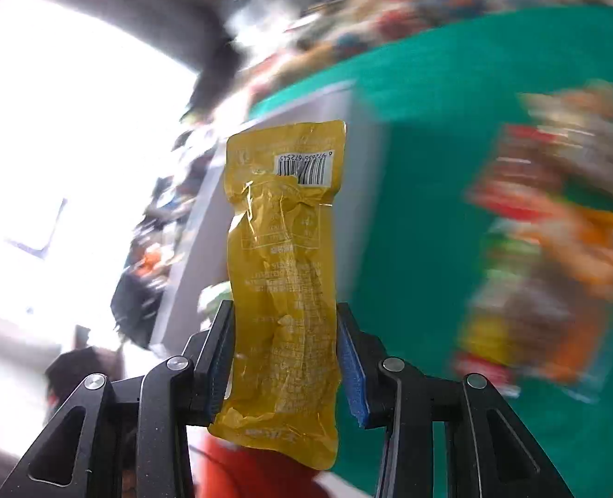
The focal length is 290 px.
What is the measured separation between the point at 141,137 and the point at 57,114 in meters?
0.935

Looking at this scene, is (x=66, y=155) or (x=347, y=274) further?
(x=66, y=155)

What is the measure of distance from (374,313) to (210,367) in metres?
0.265

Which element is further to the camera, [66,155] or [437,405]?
[66,155]

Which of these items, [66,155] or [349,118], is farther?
[66,155]

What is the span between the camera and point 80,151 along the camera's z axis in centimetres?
195.8

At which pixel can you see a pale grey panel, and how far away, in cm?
(203, 225), 52.2 cm

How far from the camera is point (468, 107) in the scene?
30.5 cm

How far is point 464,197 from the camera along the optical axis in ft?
0.933

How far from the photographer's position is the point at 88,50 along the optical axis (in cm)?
127.1

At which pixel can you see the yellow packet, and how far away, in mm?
[281,281], 118 mm

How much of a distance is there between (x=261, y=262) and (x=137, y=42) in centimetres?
204.3

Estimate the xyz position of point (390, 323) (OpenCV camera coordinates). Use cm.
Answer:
(9.3, 8.2, 30.1)

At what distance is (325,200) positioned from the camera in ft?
0.407

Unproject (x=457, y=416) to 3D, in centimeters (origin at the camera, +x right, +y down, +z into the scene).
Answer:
(4.5, 4.9, 6.5)

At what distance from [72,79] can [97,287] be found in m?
2.051

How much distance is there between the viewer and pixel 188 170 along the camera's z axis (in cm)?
91.0

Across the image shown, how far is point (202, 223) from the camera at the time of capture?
1.707ft

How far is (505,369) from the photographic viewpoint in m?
0.195
